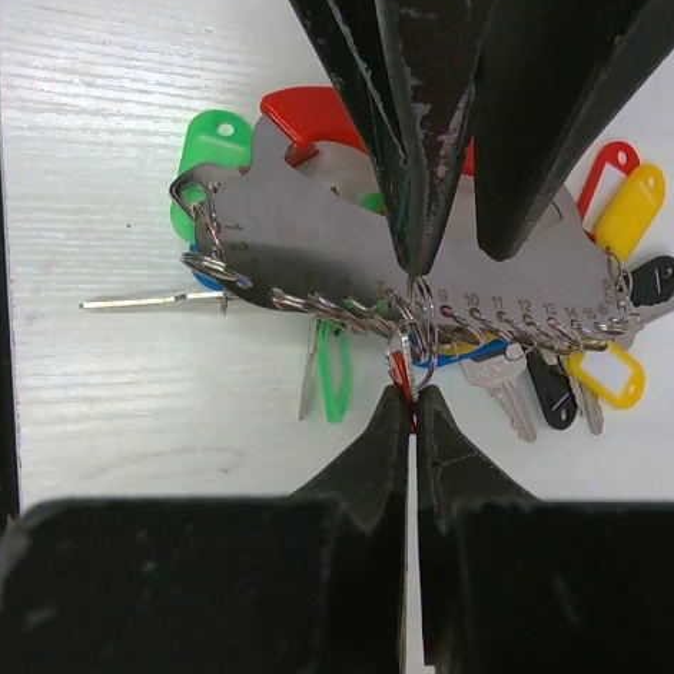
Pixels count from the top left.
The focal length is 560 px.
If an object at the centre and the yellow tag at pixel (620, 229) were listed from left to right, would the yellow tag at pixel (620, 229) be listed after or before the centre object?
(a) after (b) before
a
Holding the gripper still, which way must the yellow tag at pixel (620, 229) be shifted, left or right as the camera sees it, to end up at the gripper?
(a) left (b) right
a
